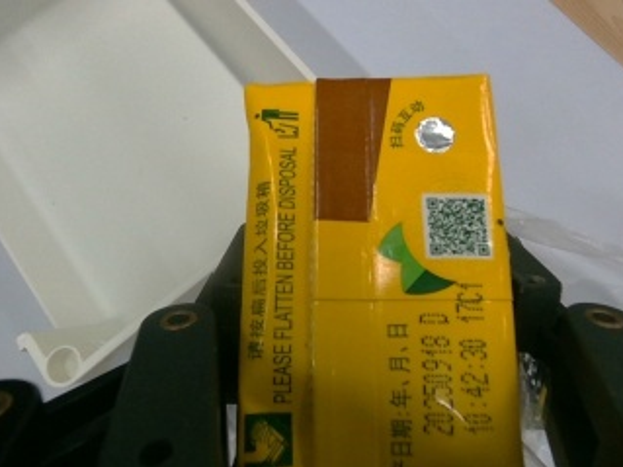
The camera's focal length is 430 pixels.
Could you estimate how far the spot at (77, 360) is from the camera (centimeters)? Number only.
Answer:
21.0
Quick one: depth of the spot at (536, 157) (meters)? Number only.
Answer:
0.274
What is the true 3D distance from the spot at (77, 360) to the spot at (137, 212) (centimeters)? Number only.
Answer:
12.3
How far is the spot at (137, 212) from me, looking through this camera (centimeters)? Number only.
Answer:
30.6
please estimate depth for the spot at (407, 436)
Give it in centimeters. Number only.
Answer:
6.6
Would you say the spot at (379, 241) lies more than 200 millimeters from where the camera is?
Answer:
No
